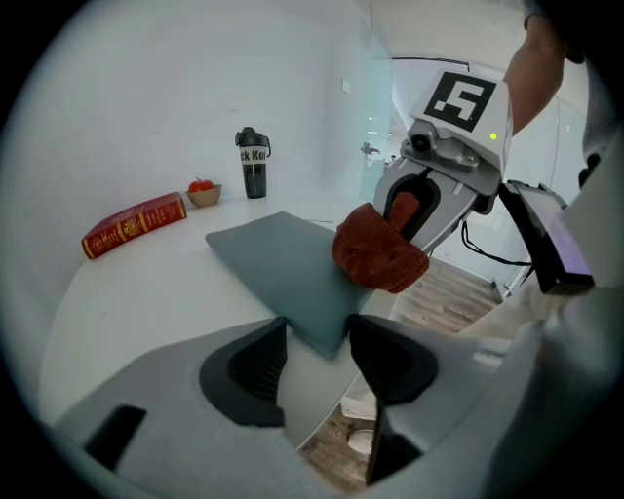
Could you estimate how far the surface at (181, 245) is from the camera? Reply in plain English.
From the lens, the surface at (181, 245) is about 201 mm away.
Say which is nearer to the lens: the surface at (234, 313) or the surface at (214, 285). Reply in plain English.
Between the surface at (234, 313) and the surface at (214, 285), the one closer to the camera is the surface at (234, 313).
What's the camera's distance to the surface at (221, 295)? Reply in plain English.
The surface at (221, 295) sits 130 mm from the camera.
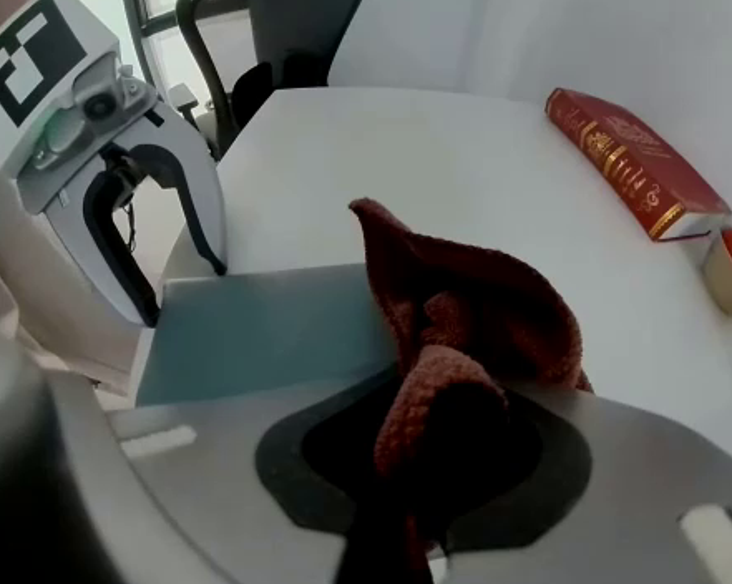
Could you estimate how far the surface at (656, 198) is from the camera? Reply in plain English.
From the lens, the surface at (656, 198) is about 130 mm away.
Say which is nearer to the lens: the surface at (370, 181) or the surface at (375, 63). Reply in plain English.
Between the surface at (370, 181) and the surface at (375, 63), the one closer to the camera is the surface at (370, 181).
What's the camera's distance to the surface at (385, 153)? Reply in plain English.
The surface at (385, 153) sits 223 mm from the camera.
